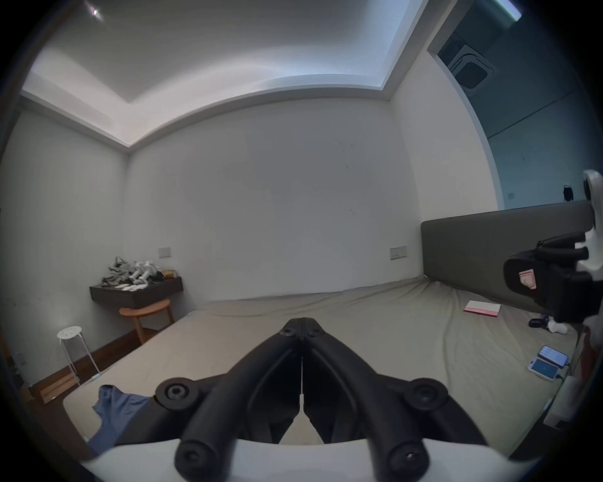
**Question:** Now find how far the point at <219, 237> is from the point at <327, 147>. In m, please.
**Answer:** 1.229 metres

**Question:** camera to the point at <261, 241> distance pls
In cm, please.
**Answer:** 144.4 centimetres

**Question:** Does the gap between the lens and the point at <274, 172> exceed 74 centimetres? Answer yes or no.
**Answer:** yes

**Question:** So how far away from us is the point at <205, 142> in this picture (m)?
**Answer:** 1.433 metres

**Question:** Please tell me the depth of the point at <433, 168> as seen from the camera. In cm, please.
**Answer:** 112.5 centimetres

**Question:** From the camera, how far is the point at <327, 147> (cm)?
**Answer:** 142.7 centimetres

